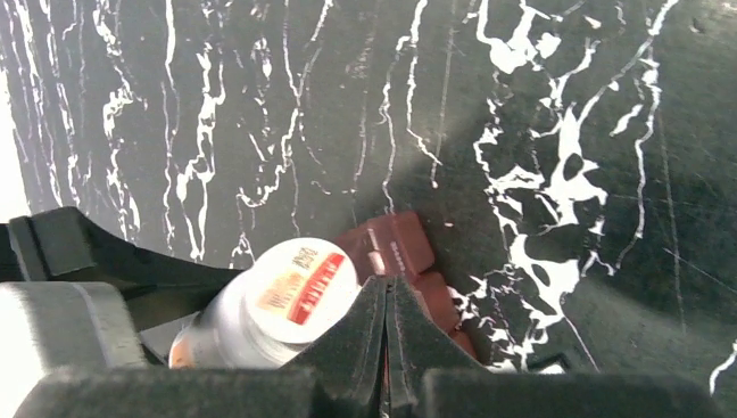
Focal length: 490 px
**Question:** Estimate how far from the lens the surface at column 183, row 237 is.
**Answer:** around 36.6 centimeters

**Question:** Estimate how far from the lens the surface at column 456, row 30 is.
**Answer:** around 18.3 centimeters

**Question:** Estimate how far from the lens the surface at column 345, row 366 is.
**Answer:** around 8.0 centimeters

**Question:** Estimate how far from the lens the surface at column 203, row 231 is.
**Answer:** around 34.4 centimeters

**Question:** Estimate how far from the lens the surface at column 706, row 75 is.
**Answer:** around 13.5 centimeters

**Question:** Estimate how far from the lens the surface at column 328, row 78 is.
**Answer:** around 23.2 centimeters

